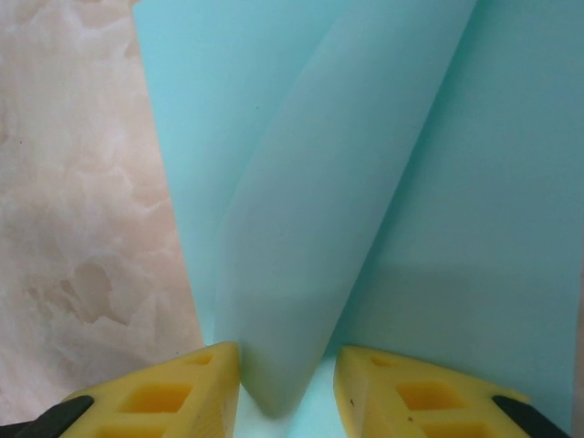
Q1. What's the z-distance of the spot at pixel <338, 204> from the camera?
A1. 7.9cm.

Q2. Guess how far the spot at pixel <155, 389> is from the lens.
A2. 7.1cm.

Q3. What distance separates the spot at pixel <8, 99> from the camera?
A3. 13.9cm.

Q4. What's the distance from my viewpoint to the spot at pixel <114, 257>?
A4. 13.0cm.

